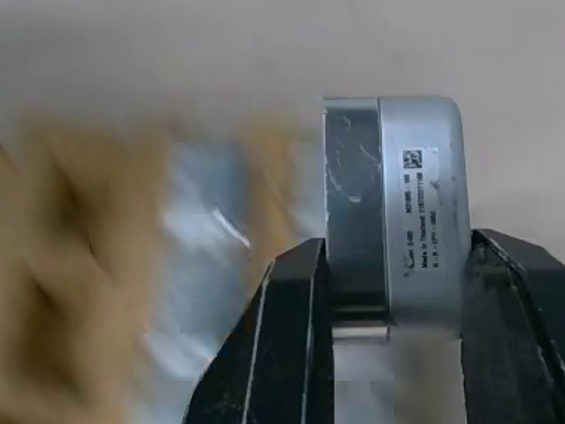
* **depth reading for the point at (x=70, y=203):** 22.2 centimeters
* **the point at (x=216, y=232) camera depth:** 20.5 centimeters
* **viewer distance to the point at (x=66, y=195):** 22.3 centimeters
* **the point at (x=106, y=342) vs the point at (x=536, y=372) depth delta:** 12.4 centimeters
